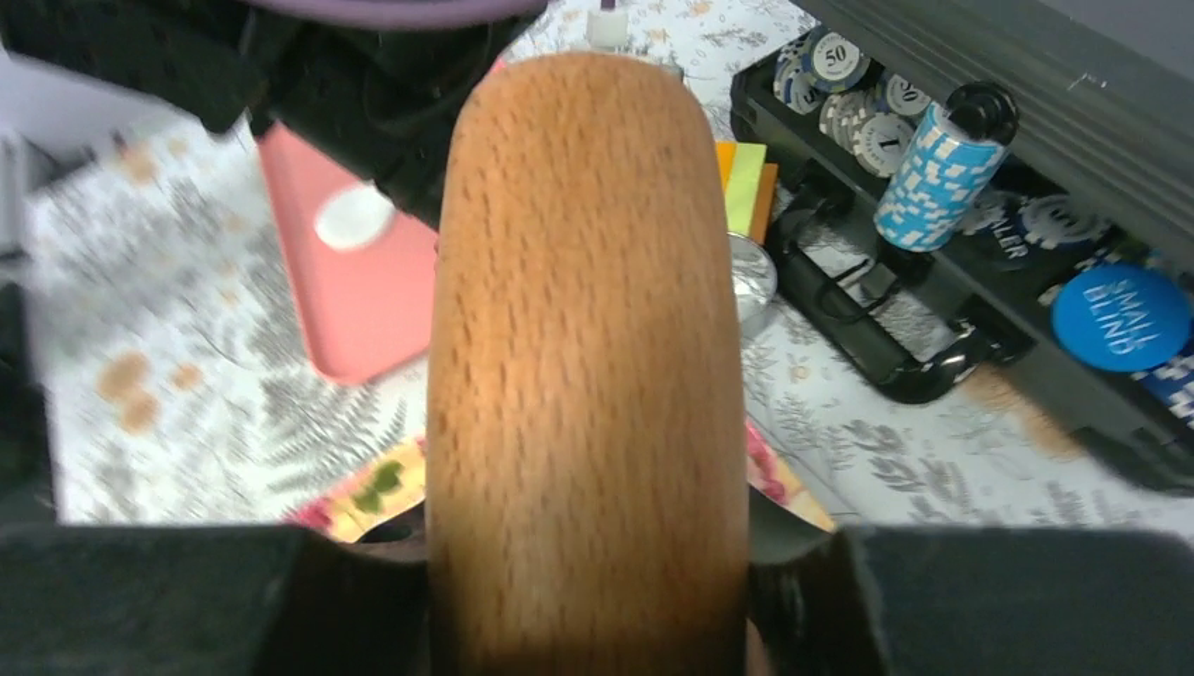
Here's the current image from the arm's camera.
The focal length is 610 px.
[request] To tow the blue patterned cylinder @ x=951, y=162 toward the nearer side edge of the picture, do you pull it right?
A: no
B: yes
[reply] B
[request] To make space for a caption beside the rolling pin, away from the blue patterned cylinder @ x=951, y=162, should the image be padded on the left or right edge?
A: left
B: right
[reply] A
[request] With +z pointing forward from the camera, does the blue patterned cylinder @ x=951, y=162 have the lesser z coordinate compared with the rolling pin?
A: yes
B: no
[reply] B
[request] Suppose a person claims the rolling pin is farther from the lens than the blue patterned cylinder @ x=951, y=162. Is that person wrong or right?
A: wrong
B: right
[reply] A
